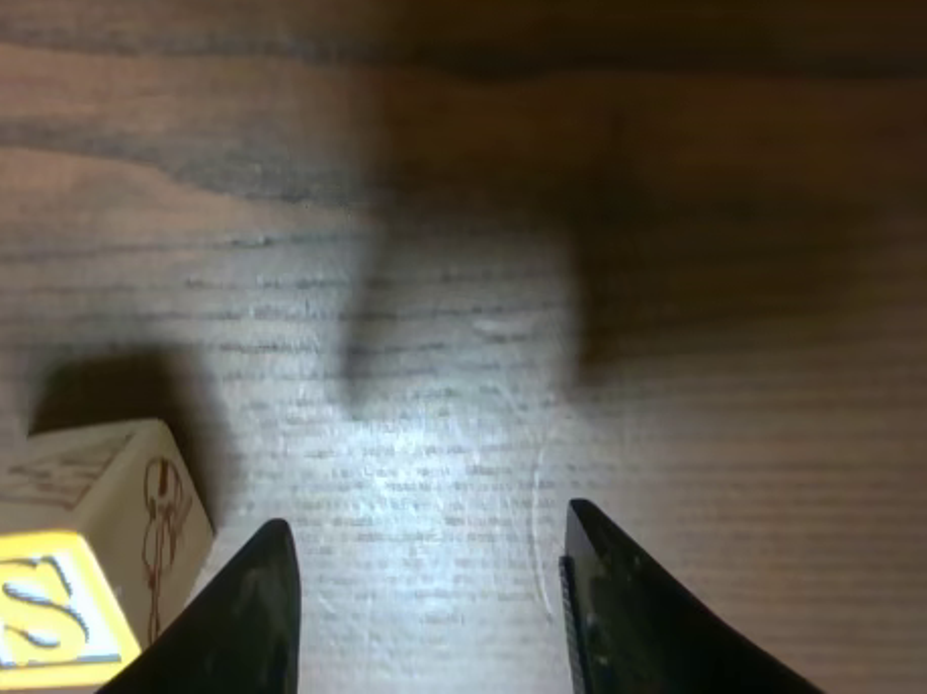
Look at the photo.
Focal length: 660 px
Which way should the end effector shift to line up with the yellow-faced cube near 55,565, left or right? The yellow-faced cube near 55,565? left.
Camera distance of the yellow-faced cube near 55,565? Somewhere near 0.094 m.
